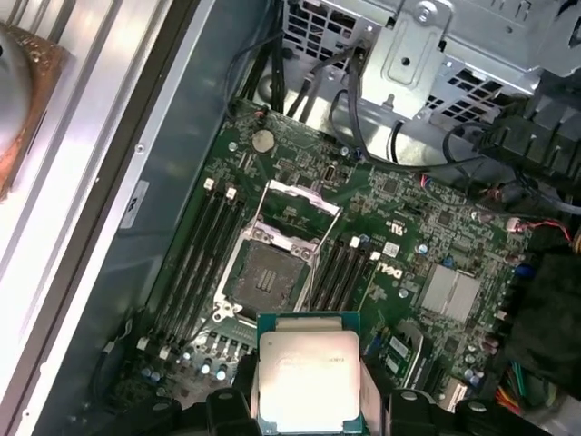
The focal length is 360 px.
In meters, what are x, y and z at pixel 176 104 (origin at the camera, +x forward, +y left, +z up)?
(0.183, 0.058, 0.060)

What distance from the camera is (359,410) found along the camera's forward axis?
15.3 centimetres

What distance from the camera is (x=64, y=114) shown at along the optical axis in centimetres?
34.0

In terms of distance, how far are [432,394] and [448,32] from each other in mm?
302

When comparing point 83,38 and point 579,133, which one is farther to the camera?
point 83,38

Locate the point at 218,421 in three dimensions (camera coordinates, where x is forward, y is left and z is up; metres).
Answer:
(0.093, 0.019, -0.052)

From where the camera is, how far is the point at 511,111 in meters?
0.269

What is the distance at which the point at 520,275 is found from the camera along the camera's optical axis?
329 mm

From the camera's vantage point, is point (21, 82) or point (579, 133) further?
point (21, 82)

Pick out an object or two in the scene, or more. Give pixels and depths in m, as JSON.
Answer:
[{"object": "cpu", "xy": [307, 371], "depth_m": 0.152}, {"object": "socket", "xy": [267, 273], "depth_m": 0.323}]

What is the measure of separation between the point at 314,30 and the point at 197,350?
292 millimetres

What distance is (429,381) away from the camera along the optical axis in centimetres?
32.7

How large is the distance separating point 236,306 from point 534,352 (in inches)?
9.76

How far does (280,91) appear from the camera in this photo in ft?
1.105

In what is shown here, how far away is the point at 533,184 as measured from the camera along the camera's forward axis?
0.938 ft

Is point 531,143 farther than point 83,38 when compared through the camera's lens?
No

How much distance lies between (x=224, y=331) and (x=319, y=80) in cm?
25.1

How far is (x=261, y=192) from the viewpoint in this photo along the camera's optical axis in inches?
12.85
